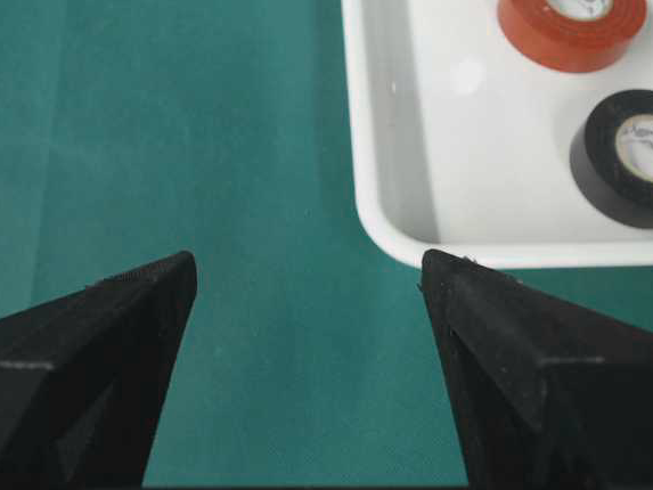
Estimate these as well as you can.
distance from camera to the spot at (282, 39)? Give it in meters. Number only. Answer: 0.383
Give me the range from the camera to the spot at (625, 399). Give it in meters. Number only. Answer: 0.081
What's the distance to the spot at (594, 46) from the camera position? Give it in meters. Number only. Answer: 0.369
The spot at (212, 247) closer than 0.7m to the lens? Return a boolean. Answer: True
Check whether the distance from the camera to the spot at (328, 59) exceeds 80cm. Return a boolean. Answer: False
